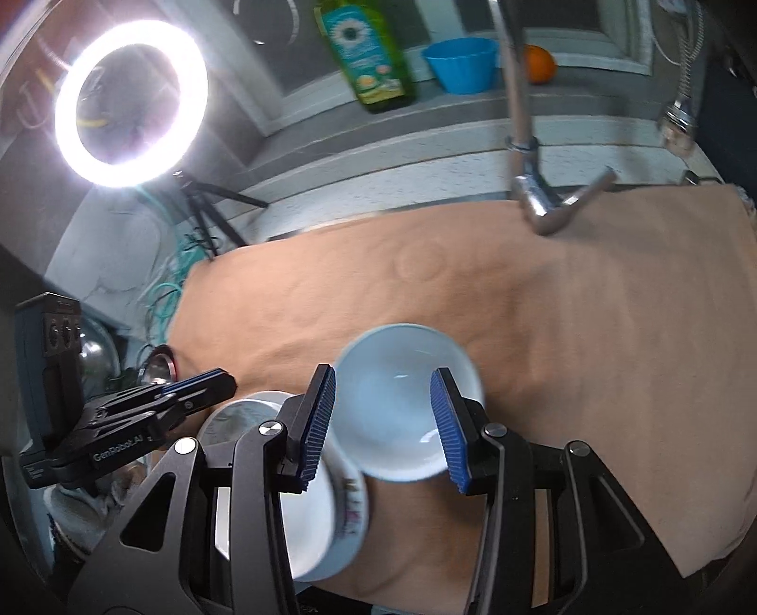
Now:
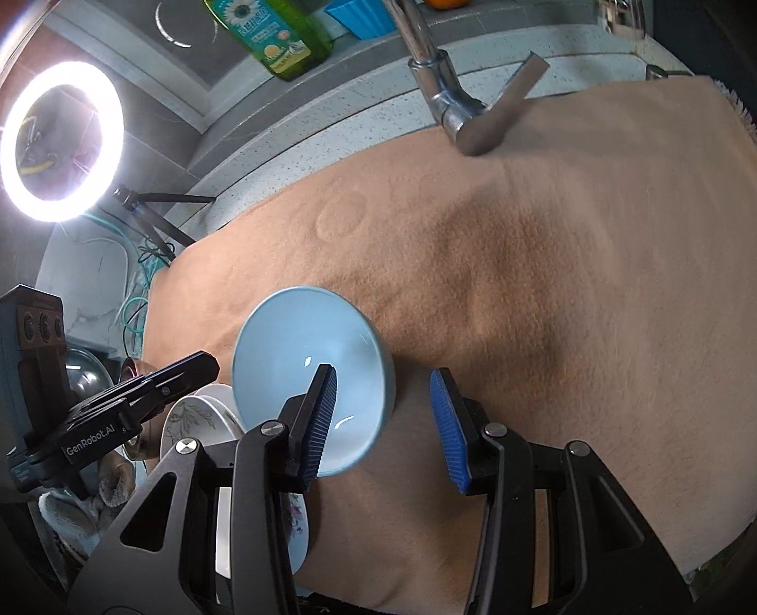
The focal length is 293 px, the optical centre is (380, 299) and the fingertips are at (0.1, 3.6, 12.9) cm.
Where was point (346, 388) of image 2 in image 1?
[412, 412]
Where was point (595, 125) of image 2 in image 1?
[636, 223]
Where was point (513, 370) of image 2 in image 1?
[553, 409]
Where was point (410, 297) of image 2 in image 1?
[483, 344]
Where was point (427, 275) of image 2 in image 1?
[498, 328]
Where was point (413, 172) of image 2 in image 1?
[492, 238]
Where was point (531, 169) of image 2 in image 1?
[584, 255]
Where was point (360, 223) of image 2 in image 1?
[441, 272]
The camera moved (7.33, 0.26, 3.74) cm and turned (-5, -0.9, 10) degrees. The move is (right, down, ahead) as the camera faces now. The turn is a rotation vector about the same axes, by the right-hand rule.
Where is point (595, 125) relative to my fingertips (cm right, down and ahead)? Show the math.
Same point in image 1: (636, 223)
Lens distortion: too large to triangulate
Depth ≈ 15.7 cm
Right of the camera ≈ 17.6 cm
Down from the camera ≈ -14.2 cm
From the fingertips = (right, down, depth) - fingertips = (17.6, -14.2, 15.7) - (0.1, 3.6, 12.9) = (17.5, -17.8, 2.8) cm
If I closed now, would that point be between the fingertips? no
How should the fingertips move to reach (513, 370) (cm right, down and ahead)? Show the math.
Same point in image 1: (553, 409)
Lens distortion: too large to triangulate
Depth ≈ 15.6 cm
Right of the camera ≈ 7.8 cm
Down from the camera ≈ 4.1 cm
From the fingertips = (right, down, depth) - fingertips = (7.8, 4.1, 15.6) - (0.1, 3.6, 12.9) = (7.7, 0.5, 2.7) cm
If I closed now, would that point be between the fingertips? no
